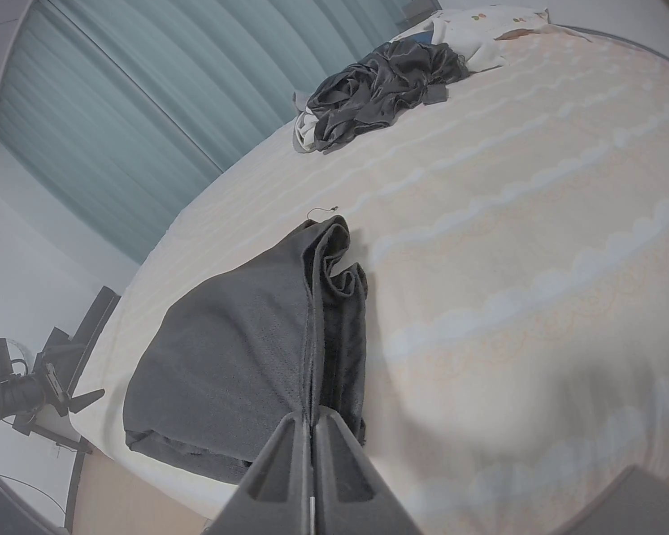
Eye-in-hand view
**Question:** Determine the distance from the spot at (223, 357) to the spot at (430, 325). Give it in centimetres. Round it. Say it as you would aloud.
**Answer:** fourteen centimetres

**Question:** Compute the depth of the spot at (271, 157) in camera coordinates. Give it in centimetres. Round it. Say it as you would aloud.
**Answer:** sixty-six centimetres

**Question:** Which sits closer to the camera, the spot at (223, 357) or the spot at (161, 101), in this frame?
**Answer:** the spot at (223, 357)

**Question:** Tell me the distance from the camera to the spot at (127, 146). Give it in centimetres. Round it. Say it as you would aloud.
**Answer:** one hundred twenty-nine centimetres

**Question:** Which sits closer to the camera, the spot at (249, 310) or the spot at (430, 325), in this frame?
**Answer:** the spot at (430, 325)

